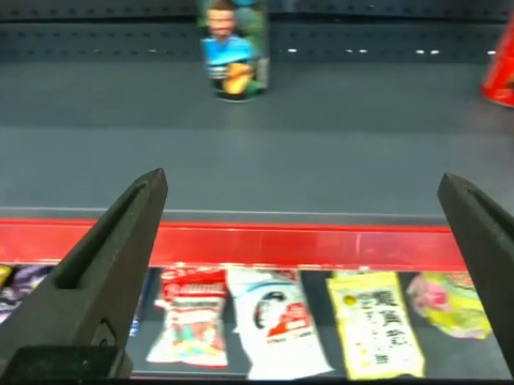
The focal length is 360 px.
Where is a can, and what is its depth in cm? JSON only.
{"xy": [232, 19], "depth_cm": 34.6}
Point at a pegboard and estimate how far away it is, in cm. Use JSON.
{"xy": [406, 42], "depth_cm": 46.6}
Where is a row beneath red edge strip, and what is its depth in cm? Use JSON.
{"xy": [6, 241], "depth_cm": 28.8}
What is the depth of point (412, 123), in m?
0.377
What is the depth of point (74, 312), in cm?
7.3
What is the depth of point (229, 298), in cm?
63.3
